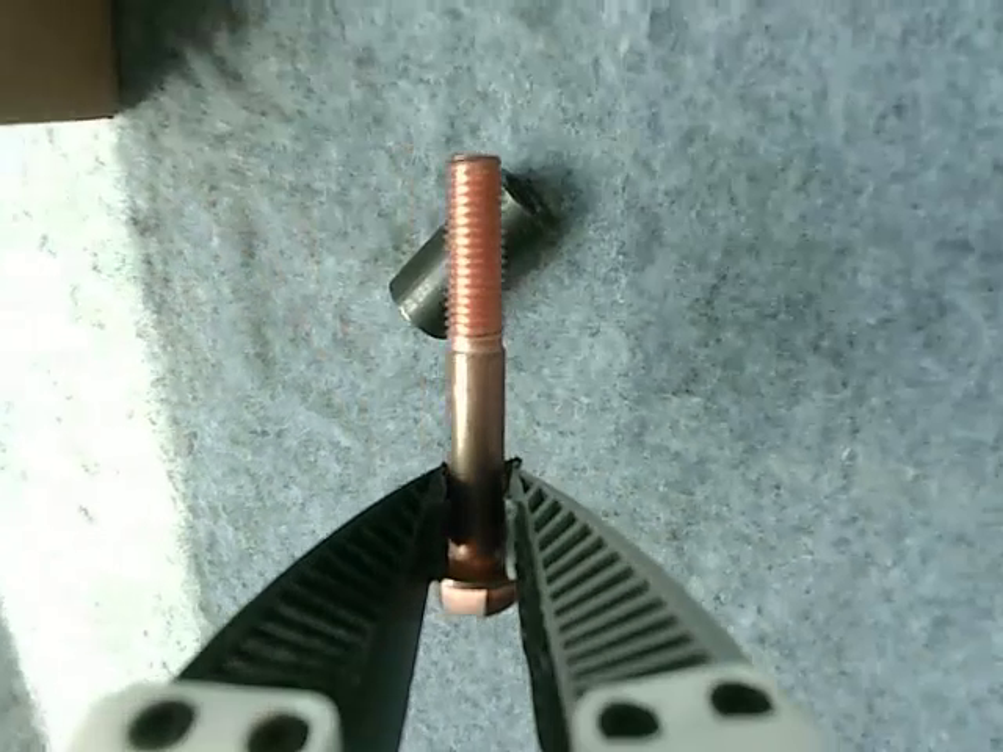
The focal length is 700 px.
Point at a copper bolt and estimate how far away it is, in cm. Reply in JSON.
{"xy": [478, 588], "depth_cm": 12.3}
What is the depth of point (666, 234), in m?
0.148
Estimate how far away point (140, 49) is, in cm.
15.4
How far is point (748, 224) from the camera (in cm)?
14.4
